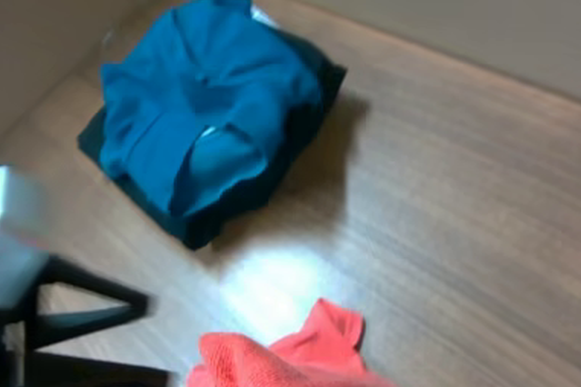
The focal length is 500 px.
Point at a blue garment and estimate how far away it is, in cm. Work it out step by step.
Location: (212, 72)
Edge pixels: (116, 178), (277, 34)
Span in the image = √((277 − 116)² + (178 − 34)²) = 216 px
Actual span ≈ 23.6 cm
Depth = focal length × actual span ÷ span in the image = 500 × 23.6 ÷ 216 = 54.6 cm
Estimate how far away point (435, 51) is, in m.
0.58
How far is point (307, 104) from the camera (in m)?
0.51
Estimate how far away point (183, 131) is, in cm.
50.3
